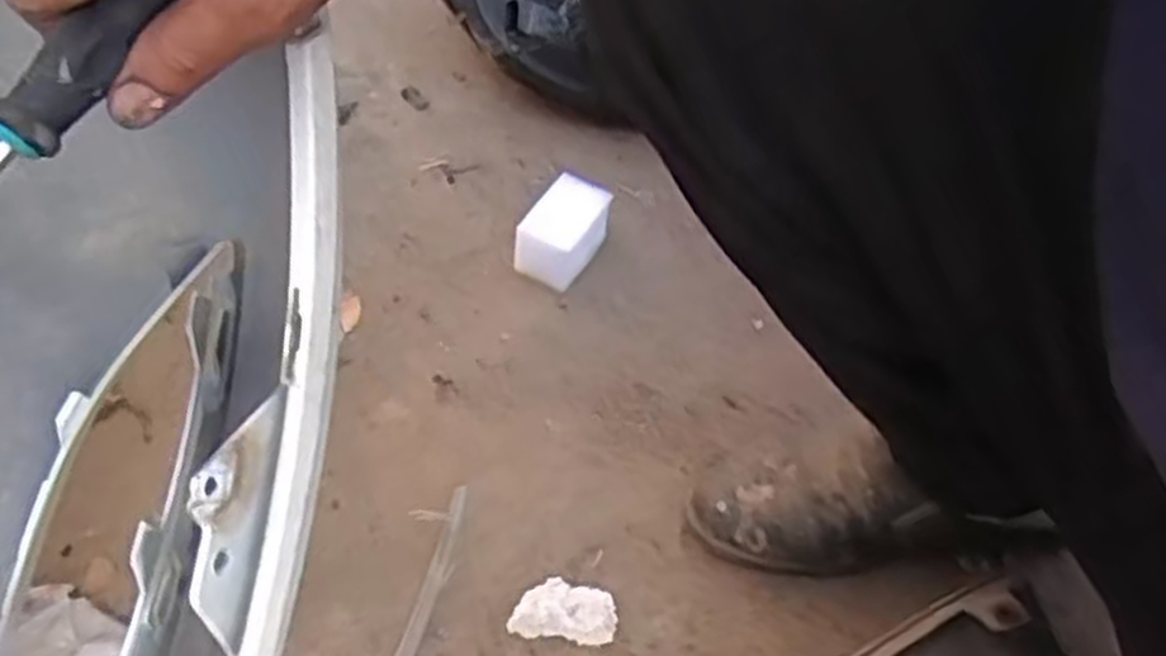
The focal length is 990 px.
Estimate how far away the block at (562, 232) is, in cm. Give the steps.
Opposite edges: (586, 181), (536, 281)
Actual span ≈ 9.2 cm
Span in the image = sqrt((586 - 536)^2 + (281 - 181)^2) = 112 px
Distance = focal length * actual span / span in the image = 990 * 9.2 / 112 = 81.3 cm
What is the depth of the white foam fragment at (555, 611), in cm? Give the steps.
Opposite edges: (513, 609), (617, 622)
Actual span ≈ 6.7 cm
Span in the image = sqrt((617 - 513)^2 + (622 - 609)^2) = 105 px
Distance = focal length * actual span / span in the image = 990 * 6.7 / 105 = 63.2 cm
